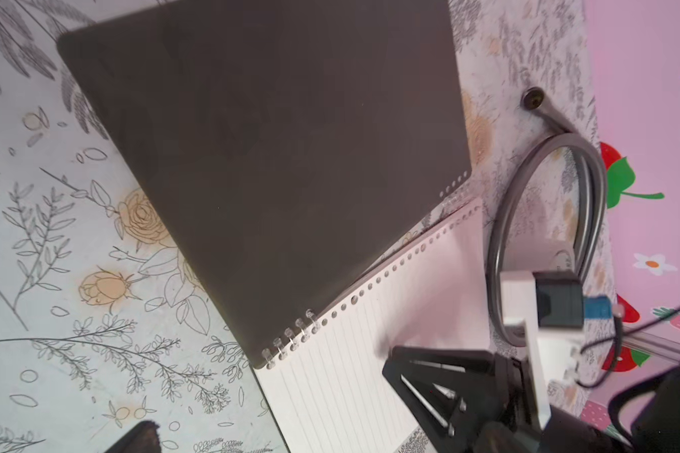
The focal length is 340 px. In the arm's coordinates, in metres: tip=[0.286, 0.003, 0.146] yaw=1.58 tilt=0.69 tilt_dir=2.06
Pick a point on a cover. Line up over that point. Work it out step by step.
Cover: at (275, 150)
Spot straight below the gripper: (197, 304)
Error right in the image ≈ 0.050 m
Error up in the image ≈ 0.084 m
Image right, in the arm's axes = (cos(yaw), sin(yaw)) = (cos(1.58), sin(1.58)) = (-0.009, 1.000)
Image up, in the arm's axes = (-sin(yaw), cos(yaw)) = (-1.000, -0.009)
Move = error right × image right + error up × image up = 0.050 × (-0.009, 1.000) + 0.084 × (-1.000, -0.009) = (-0.084, 0.049) m
Goal = tip + move = (0.286, 0.003) + (-0.084, 0.049) = (0.202, 0.052) m
Distance to move = √((-0.084)² + 0.049²) = 0.097 m
Lined up before the move (within 0.02 m)? 0.097 ≥ 0.02, so no
